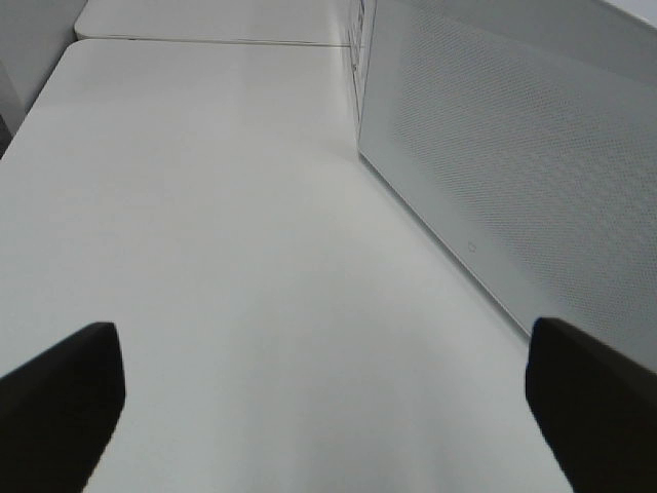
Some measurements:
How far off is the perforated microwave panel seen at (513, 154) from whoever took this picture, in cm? 34.4 cm
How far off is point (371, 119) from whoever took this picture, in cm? 49.3 cm
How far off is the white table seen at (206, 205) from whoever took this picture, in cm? 48.1 cm
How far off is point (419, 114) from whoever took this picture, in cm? 42.2 cm
